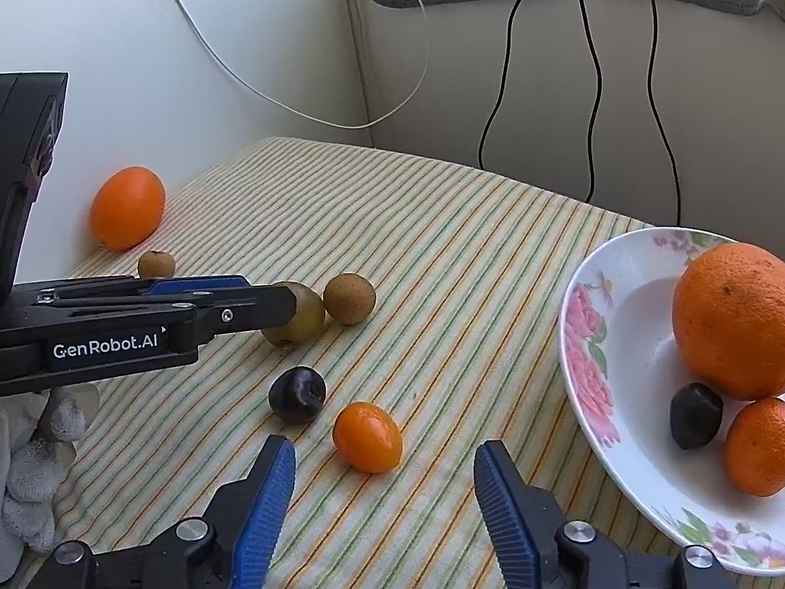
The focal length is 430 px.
Input: In the real world, how wide is the small orange fruit (cm)? Round it.
Output: 3
Input: Checking: how far is the small orange fruit from my camera right now (cm)? Round it.
Output: 15
Input: What's the range from the camera to the dark plum (cm)? Round it.
Output: 13
Input: What distance separates the flowered plate from the camera (cm)? Round it.
Output: 15
